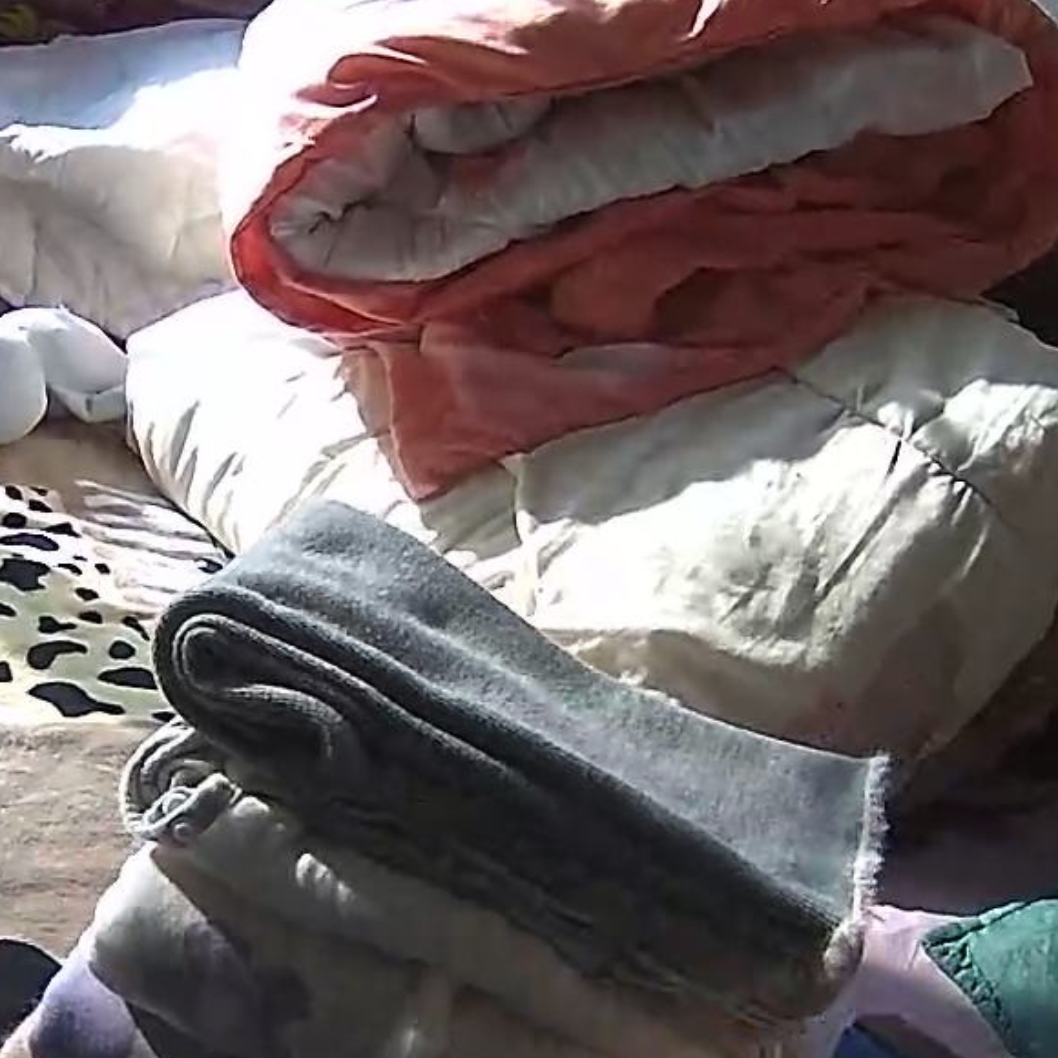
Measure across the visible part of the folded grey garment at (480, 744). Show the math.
True size ≈ 24.2 cm
Edges: (173, 602), (861, 921)
Size in the image = √((861 - 173)² + (921 - 602)²) = 758 px
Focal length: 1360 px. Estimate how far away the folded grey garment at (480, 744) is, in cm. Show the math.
Distance = focal length · true size / size in the image = 1360 · 24.2 / 758 = 43.4 cm
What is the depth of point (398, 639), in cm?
44.7
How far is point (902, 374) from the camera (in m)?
0.752
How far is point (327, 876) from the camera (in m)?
0.420
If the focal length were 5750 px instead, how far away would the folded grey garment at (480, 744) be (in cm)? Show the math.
Distance = focal length · true size / size in the image = 5750 · 24.2 / 758 = 183.6 cm
